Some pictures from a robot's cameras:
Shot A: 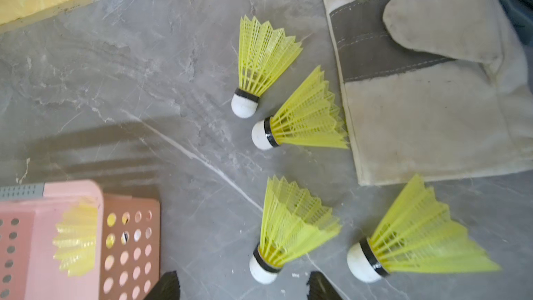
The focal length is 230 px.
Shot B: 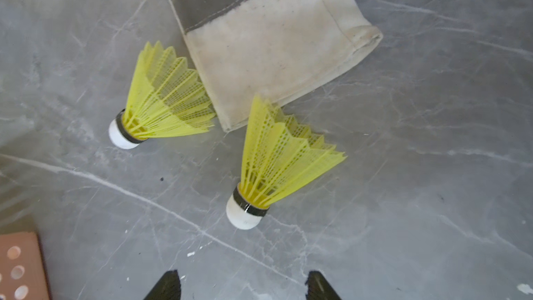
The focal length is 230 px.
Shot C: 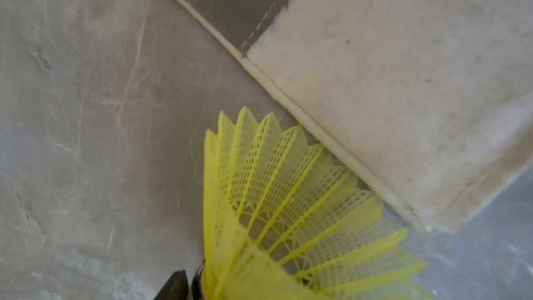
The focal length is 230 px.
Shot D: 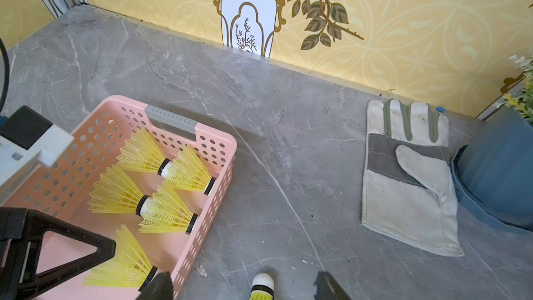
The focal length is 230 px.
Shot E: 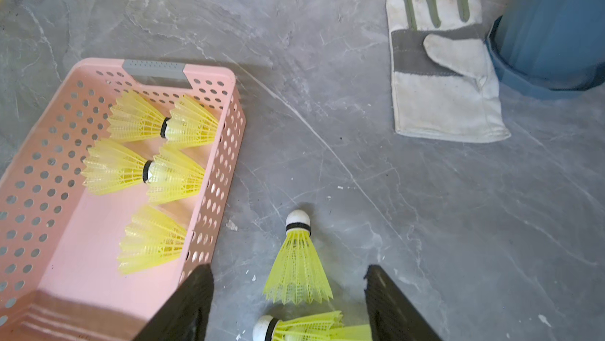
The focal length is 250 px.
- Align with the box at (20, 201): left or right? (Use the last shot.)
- Left
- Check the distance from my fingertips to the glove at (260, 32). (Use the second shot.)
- Approx. 166 mm
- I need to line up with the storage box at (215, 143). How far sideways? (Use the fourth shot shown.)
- Left: 33 mm
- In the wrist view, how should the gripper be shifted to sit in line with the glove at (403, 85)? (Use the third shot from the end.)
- Right: 53 mm; up: 72 mm
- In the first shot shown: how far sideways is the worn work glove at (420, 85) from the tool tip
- Right: 154 mm
